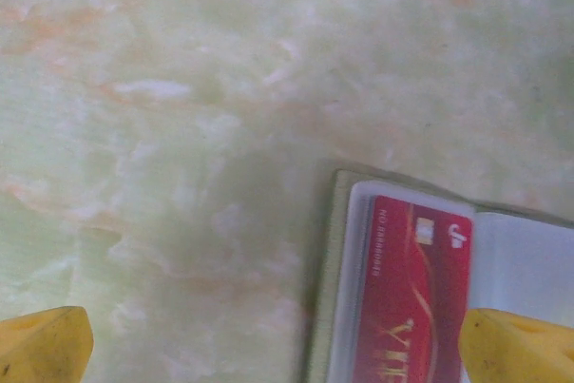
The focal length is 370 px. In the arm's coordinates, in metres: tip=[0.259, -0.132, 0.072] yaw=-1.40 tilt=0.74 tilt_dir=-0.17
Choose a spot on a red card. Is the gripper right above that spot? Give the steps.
Red card: at (408, 368)
Where the gripper would land: (231, 284)
Gap right in the image ~ 0.070 m
Gap up in the image ~ -0.032 m
Image right, in the arm's axes = (cos(yaw), sin(yaw)) = (cos(-1.40), sin(-1.40)) = (0.170, -0.985)
Image up, in the arm's axes = (-sin(yaw), cos(yaw)) = (0.985, 0.170)
Move = gap right * image right + gap up * image up = 0.070 * (0.170, -0.985) + (-0.032) * (0.985, 0.170) = (-0.020, -0.074) m
Goal = tip + move = (0.259, -0.132) + (-0.020, -0.074) = (0.239, -0.206) m
Distance to move = sqrt((-0.020)**2 + (-0.074)**2) = 0.077 m
Lined up (within 0.02 m)? 0.077 >= 0.02, so no
